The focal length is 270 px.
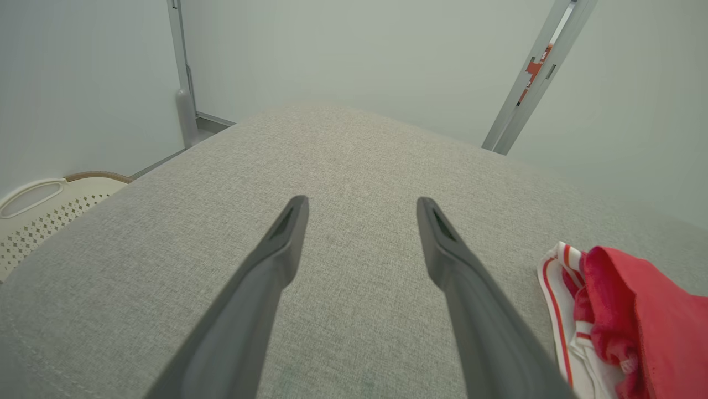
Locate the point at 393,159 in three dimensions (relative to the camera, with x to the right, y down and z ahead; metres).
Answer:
(0.054, -0.040, 0.359)

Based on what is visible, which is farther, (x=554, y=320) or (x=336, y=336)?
(x=554, y=320)

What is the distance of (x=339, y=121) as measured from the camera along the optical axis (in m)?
0.438

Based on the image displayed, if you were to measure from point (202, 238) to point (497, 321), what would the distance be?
22.4 centimetres

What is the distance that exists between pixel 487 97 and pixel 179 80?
0.806 m

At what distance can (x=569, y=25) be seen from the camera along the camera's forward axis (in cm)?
59.0

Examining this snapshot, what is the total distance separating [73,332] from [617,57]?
0.978 metres

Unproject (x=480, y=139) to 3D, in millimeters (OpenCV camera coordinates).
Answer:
(371, -146, 780)

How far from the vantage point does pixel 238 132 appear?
0.377m

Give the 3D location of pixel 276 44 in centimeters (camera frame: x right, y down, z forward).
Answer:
(-22.8, -43.2, 79.4)

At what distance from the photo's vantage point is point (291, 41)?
2.549ft

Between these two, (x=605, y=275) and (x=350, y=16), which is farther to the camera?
(x=350, y=16)

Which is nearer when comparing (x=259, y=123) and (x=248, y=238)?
(x=248, y=238)

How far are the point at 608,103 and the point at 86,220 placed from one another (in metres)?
0.987

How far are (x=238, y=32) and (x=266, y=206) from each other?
0.782m

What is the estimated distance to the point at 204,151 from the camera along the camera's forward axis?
1.063 ft

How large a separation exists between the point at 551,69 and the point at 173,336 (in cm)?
85.8

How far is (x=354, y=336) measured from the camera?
0.600ft

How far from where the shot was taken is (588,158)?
28.23 inches

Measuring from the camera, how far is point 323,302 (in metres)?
0.195

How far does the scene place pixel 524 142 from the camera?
0.751m

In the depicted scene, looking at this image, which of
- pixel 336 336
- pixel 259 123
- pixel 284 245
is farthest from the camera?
pixel 259 123

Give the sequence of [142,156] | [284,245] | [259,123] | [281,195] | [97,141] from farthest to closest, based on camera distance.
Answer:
[142,156] > [97,141] > [259,123] > [281,195] > [284,245]
